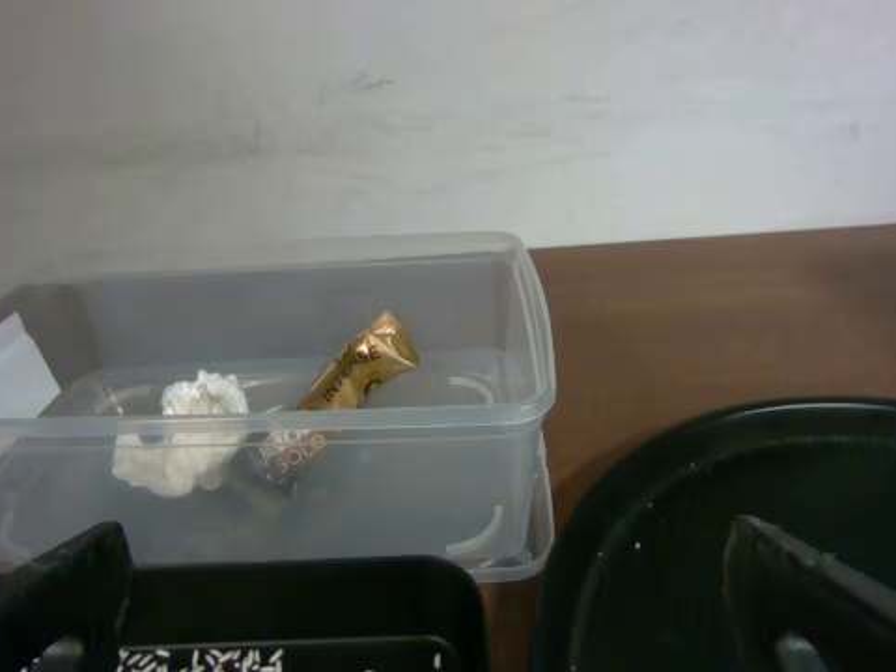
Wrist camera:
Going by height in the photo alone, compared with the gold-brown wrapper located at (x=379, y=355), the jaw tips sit lower.
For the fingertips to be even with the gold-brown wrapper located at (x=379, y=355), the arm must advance 279 millimetres.
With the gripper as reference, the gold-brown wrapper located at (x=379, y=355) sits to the left.
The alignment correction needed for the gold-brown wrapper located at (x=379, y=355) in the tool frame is 34 millimetres to the left and 112 millimetres down.
